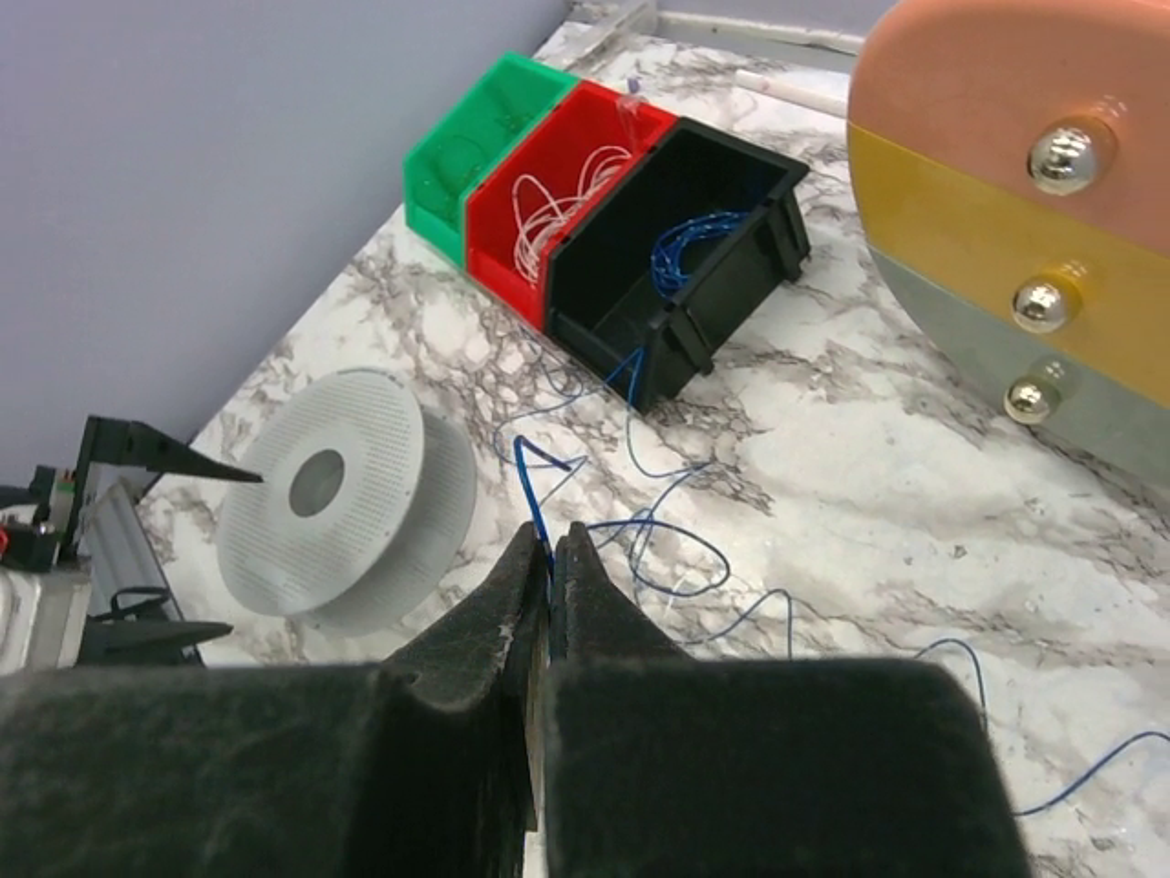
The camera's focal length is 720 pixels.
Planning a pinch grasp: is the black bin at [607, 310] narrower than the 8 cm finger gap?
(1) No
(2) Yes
(1)
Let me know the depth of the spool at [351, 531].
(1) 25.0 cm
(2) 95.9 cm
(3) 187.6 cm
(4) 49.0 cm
(4)
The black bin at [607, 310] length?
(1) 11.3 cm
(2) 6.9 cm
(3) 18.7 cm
(3)
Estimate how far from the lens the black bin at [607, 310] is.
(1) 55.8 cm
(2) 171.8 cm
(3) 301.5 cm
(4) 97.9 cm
(1)
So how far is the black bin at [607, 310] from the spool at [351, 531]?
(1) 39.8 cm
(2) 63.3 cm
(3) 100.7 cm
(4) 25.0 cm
(4)
